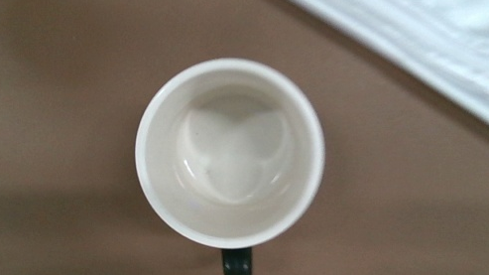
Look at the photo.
**I need the width of the cup. Round it. Spell it out.**
ten centimetres

**The cup is how far from the camera? Round it. Spell it out.**
twenty-six centimetres

